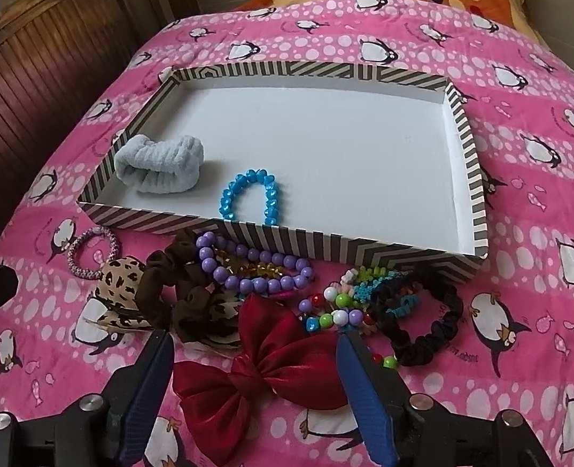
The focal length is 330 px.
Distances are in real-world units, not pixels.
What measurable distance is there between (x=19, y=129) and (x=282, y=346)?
0.550m

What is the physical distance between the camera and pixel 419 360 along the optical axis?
17.6cm

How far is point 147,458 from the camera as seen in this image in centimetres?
16.1

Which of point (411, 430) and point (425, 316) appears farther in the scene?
point (425, 316)

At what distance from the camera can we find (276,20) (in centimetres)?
47.0

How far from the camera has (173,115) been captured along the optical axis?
36.2 centimetres

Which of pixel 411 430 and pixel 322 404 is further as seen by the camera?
pixel 322 404

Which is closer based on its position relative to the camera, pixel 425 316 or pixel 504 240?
pixel 425 316

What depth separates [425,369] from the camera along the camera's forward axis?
182 mm

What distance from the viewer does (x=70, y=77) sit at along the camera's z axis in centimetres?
48.5

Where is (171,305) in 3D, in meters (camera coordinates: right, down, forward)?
(-0.076, 0.048, 0.205)

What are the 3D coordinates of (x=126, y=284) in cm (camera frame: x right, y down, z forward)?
(-11.1, 3.5, 20.8)

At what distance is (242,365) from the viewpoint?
0.587ft

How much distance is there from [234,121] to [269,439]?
300 mm

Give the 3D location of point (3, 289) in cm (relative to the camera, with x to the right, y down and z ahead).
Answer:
(-14.7, 2.7, 12.3)

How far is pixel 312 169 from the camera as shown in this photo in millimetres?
283

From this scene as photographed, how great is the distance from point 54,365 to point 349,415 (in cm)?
22.7

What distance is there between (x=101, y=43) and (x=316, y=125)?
55.2cm

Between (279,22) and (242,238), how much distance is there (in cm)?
42.5

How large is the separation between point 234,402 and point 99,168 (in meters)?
0.242

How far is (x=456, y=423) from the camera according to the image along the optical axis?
6.9 centimetres

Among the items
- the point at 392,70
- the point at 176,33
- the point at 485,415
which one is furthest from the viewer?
the point at 176,33

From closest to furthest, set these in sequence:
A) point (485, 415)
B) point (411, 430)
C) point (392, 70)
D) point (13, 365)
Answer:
point (411, 430) < point (485, 415) < point (13, 365) < point (392, 70)
